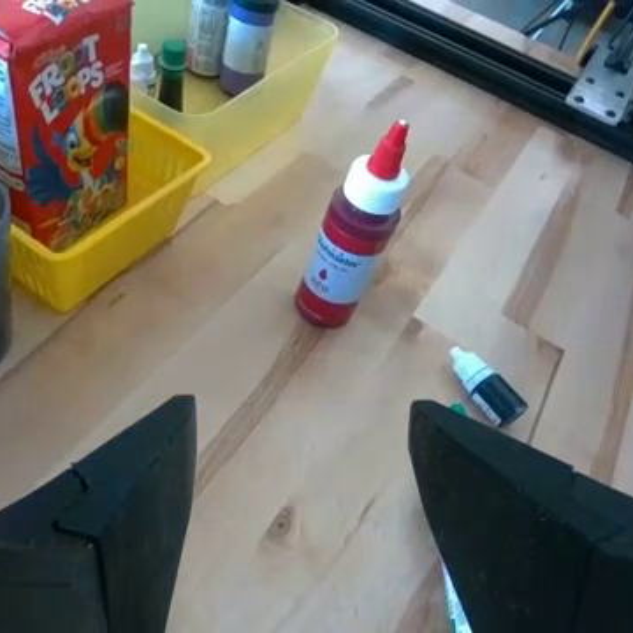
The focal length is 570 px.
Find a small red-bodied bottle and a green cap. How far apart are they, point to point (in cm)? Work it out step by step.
Small red-bodied bottle: pixel (363, 213), depth ≈ 25.9 cm
Green cap: pixel (171, 60), depth ≈ 35.5 cm
Offset across the image ≈ 15.3 cm
Depth offset = 35.5 − 25.9 = 9.6 cm
Distance = √(offset across the image² + depth offset²) = √(15.3² + 9.6²) = 18.1 cm
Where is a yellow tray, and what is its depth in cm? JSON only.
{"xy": [62, 275], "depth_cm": 25.6}
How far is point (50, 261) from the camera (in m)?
0.24
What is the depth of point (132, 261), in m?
0.32
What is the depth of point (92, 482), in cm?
7.1
